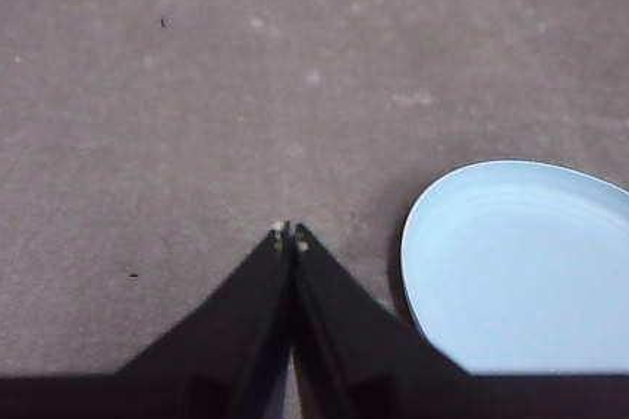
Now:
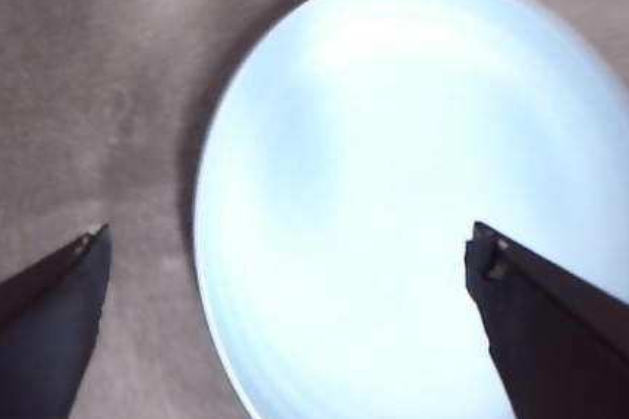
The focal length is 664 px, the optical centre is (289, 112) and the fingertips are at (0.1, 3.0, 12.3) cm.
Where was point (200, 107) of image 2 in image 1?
[400, 220]
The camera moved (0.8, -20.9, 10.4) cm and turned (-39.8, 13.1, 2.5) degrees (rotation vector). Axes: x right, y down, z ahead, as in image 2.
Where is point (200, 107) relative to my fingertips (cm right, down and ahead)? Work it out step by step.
Same point in image 1: (400, 220)
Lens distortion: small
With the camera's turn undone = (400, 220) rotated by (39.8, -13.1, -2.5) degrees = (239, -283)
Shift in y = -283 - 107 = -390 px
Pixels from centre = -283 - 112 = -395 px
Depth = (focal length * move down - pixels from centre * move ahead) / shift = (664 * (-20.9) - (-395) * 10.4) / (-390) = (-13877.6 - (-4108)) / (-390) = -9769.6 / (-390) = 25.1 cm
Right of the camera = (x - centre x) * depth / focal length = (200 - 289) * 25.1 / 664 = -3.4 cm
Down from the camera = (y - centre y) * depth / focal length = (107 - 112) * 25.1 / 664 = -0.2 cm
From the fingertips = (right, down, depth) - fingertips = (-3.4, -0.2, 25.1) - (0.1, 3.0, 12.3) = (-3.5, -3.2, 12.8) cm
Is that point where the fingertips would close? no
